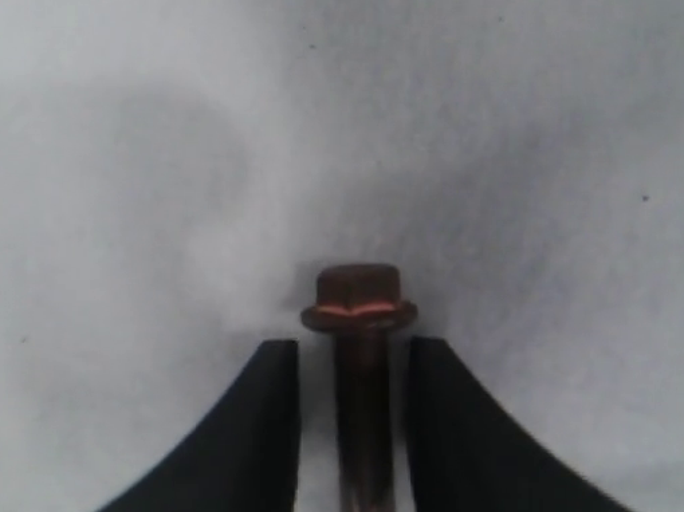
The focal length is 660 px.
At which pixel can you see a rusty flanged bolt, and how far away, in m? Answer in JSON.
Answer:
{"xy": [360, 308], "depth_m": 0.104}

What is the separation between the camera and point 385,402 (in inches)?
4.34

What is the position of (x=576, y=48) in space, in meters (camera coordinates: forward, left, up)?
(0.112, -0.040, 0.036)

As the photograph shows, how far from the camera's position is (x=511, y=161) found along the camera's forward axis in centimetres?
11.4

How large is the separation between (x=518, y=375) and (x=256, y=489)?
5.6 cm

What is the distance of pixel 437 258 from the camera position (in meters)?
0.116

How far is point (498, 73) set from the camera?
0.372 ft

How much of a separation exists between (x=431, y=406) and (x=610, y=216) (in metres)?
0.047

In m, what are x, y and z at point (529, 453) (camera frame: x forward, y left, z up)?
(0.082, -0.023, -0.024)

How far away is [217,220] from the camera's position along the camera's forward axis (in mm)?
119

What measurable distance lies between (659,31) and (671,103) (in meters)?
0.012

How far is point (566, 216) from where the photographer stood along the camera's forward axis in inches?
4.50

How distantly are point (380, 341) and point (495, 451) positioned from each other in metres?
0.031

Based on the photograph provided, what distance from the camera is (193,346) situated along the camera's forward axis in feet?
0.395

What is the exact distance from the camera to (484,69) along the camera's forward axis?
0.114m
